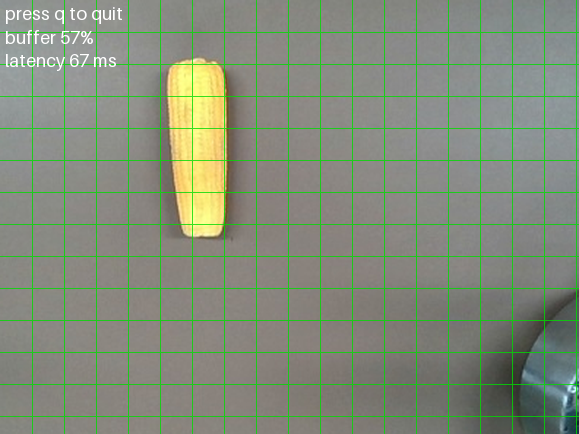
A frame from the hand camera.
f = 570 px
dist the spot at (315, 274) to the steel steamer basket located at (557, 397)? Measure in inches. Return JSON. {"value_in": 9.7}
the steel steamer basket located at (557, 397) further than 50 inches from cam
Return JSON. {"value": false}
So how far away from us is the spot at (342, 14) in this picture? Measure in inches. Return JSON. {"value_in": 21.0}
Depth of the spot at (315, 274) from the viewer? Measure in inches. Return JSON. {"value_in": 21.9}
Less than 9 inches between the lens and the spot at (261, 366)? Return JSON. {"value": false}
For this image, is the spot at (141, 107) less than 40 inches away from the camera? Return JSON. {"value": true}
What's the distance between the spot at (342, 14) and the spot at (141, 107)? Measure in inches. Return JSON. {"value_in": 7.9}
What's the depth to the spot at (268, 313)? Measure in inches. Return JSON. {"value_in": 21.9}
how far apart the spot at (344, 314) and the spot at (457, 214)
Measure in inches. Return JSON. {"value_in": 5.7}
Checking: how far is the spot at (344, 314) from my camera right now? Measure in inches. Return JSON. {"value_in": 22.2}
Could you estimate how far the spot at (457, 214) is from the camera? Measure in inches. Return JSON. {"value_in": 22.2}
